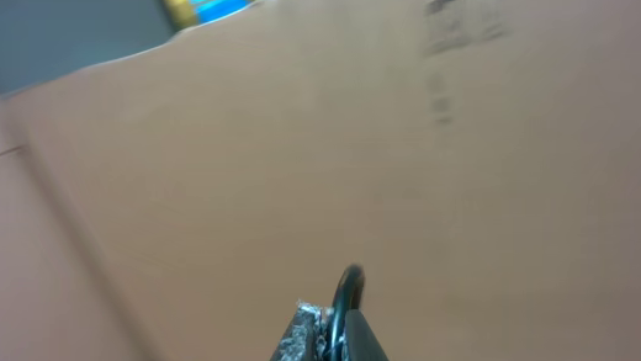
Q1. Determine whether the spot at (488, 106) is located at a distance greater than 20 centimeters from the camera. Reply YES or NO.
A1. YES.

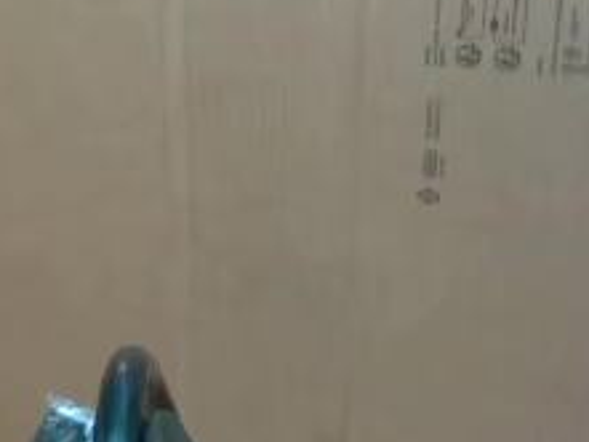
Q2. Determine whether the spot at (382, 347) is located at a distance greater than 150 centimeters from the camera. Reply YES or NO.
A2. NO.

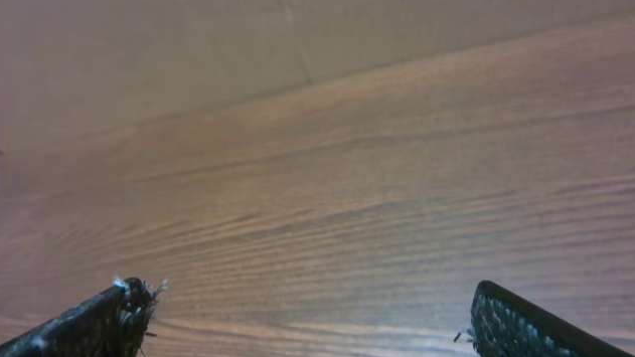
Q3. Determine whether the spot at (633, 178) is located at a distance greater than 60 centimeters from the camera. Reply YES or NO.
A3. NO.

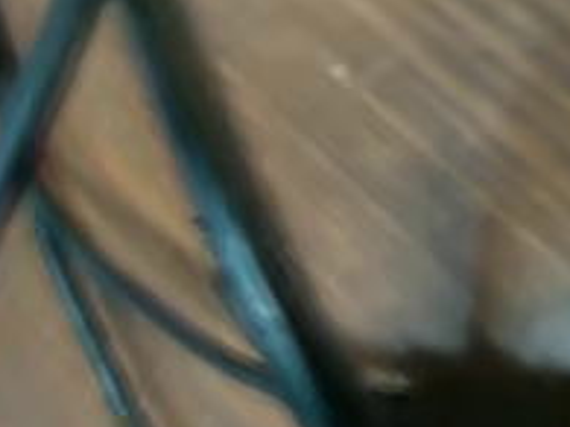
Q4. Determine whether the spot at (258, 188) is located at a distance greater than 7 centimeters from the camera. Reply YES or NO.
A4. YES.

